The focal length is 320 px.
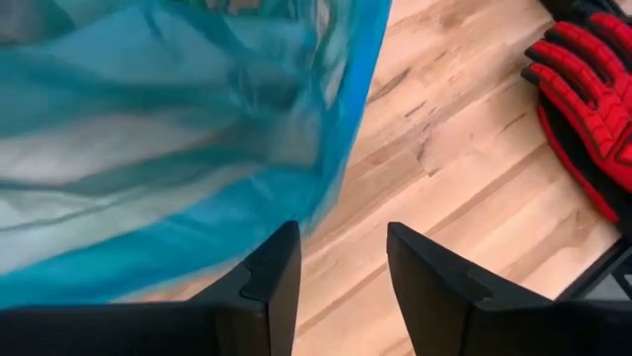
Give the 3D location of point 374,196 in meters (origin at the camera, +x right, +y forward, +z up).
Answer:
(0.061, 0.348, -0.016)

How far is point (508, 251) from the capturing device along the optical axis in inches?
14.15

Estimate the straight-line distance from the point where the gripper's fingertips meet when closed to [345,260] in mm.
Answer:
229

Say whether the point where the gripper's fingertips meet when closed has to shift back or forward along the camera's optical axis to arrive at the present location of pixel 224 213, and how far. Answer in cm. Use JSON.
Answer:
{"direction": "forward", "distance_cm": 19.7}

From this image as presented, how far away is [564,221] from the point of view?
378mm

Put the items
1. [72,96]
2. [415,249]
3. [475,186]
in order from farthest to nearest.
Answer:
[475,186], [72,96], [415,249]

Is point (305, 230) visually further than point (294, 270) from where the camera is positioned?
Yes

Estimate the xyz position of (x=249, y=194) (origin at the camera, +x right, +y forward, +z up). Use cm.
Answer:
(-6.8, 31.4, -1.3)

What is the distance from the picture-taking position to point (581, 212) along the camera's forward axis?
0.384 m

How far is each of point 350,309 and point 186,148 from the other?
22.5 cm

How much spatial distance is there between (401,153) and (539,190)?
17.8 centimetres

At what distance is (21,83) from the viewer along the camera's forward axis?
26.6 centimetres

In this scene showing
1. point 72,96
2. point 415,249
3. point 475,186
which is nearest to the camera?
point 415,249

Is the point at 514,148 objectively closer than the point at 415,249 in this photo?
No

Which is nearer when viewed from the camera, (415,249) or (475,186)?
(415,249)

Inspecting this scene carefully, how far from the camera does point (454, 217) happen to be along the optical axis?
0.358 m

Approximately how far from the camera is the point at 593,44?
0.358 m

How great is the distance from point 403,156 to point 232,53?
0.690 ft

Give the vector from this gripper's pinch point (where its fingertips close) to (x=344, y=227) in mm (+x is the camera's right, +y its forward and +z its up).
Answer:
(17, 227, -30)

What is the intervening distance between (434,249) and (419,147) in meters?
0.303

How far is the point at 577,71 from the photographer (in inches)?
13.81

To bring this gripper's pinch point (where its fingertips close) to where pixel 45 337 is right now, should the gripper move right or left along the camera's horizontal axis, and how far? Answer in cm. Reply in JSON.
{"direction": "left", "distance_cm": 4.0}

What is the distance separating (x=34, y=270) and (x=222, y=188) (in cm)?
16.4

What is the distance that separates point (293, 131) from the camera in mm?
325

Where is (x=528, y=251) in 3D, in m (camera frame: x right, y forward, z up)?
(0.241, 0.363, -0.081)

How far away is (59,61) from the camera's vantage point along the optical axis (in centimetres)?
27.0

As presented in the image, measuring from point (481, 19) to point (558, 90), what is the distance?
14.4 centimetres
